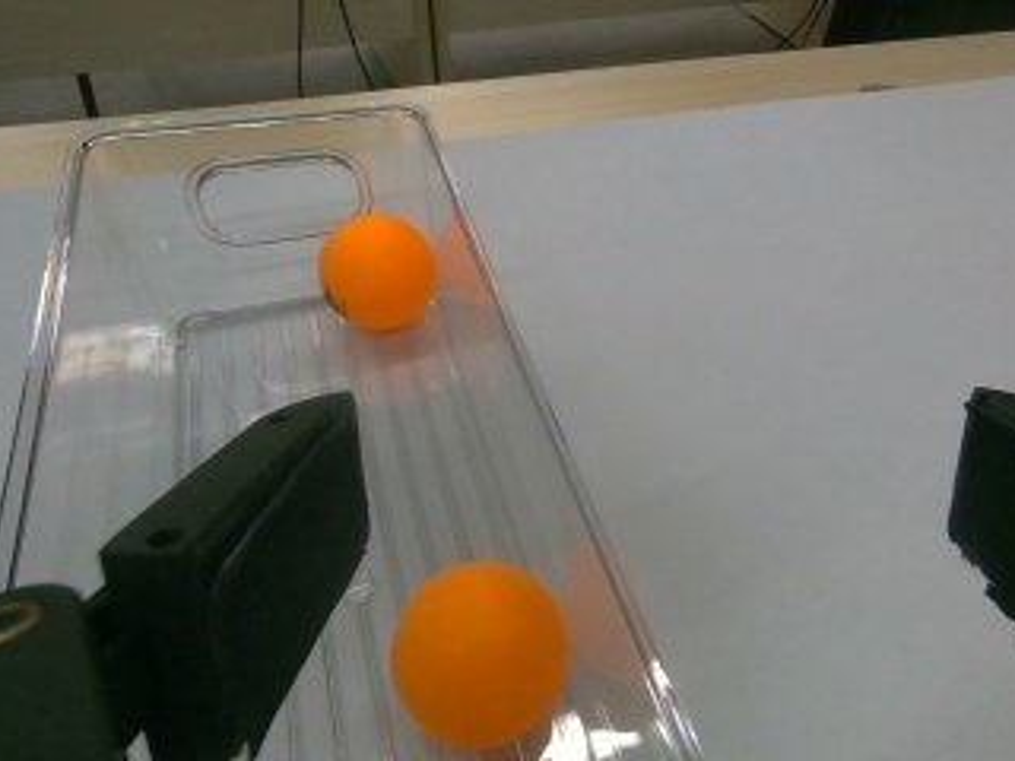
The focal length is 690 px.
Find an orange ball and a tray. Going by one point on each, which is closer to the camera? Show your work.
Orange ball: at (480, 657), depth: about 14.7 cm
Tray: at (191, 334), depth: about 24.5 cm
Depths: 14.7 < 24.5
Closer to the camera: orange ball
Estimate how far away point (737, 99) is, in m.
0.442
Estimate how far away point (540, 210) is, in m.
0.314
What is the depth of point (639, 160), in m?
0.348
